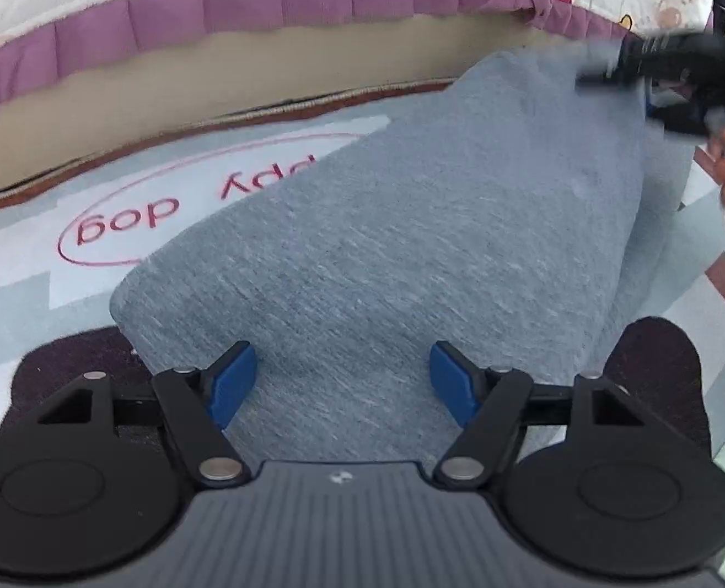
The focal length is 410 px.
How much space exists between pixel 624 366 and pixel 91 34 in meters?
0.43

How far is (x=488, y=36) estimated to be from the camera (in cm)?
35.2

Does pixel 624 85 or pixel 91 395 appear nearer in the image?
pixel 91 395

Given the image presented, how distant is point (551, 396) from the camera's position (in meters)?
0.09

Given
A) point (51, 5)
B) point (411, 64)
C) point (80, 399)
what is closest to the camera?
point (80, 399)

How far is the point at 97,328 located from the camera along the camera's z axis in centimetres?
20.8

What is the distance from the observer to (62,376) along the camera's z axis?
0.614 ft

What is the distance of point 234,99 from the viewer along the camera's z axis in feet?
1.01

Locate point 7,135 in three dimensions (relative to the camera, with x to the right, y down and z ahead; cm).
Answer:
(-28.7, -12.3, 22.2)

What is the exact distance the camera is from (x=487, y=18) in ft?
1.10

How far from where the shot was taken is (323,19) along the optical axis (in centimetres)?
28.4

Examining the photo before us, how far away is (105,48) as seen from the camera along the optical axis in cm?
22.1

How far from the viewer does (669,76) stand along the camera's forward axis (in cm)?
18.0

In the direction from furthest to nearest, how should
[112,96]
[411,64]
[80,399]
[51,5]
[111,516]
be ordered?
[411,64], [112,96], [51,5], [80,399], [111,516]

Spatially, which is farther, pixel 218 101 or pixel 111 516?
pixel 218 101

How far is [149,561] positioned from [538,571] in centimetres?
5.2

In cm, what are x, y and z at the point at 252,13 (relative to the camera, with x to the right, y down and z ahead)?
(-8.2, -21.5, 25.6)

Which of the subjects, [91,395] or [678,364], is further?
[678,364]

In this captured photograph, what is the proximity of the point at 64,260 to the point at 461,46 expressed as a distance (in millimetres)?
402

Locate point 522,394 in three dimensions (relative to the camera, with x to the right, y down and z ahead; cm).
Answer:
(3.7, 2.4, 8.8)

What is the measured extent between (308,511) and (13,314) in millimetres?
267

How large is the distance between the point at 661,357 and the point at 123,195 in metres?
0.41

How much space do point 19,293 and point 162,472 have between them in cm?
25.4
